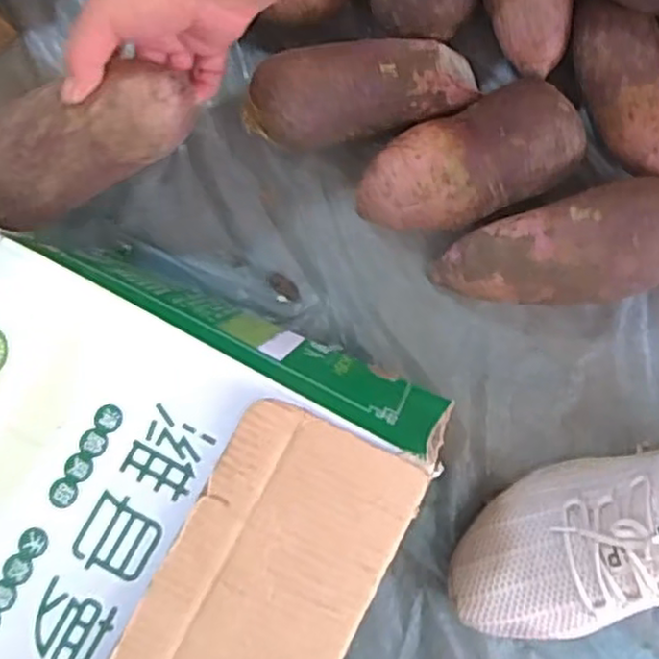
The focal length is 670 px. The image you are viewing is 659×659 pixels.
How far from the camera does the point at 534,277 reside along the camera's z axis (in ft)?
1.345

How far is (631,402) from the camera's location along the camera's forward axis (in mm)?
453

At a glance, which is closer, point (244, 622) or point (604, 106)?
point (244, 622)

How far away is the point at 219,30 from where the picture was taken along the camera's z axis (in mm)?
381

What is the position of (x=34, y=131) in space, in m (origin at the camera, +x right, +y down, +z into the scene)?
(-0.172, -0.120, 0.417)

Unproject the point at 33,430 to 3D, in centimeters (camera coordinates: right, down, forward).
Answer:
(-13.8, 4.4, 36.5)

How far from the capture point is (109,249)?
49.2 centimetres

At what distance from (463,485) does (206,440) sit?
194mm

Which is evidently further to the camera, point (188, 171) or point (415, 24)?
point (188, 171)

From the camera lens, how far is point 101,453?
35.9 cm

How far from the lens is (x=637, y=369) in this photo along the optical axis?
45.1 cm

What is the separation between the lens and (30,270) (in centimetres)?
36.8

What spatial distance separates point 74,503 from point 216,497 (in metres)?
0.075

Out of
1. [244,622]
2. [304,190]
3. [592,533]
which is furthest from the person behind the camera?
[304,190]

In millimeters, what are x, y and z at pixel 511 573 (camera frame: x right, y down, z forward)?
(112, 143, 420)

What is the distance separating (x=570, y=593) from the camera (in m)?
0.401

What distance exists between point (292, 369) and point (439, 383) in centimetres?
14.2

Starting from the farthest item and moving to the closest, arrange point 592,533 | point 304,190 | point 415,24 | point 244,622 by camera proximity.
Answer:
1. point 304,190
2. point 415,24
3. point 592,533
4. point 244,622

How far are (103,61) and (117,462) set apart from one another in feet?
0.708

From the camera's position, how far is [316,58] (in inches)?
16.38

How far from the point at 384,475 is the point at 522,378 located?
0.175 meters

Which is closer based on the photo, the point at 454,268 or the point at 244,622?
the point at 244,622

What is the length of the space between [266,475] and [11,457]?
0.127 meters
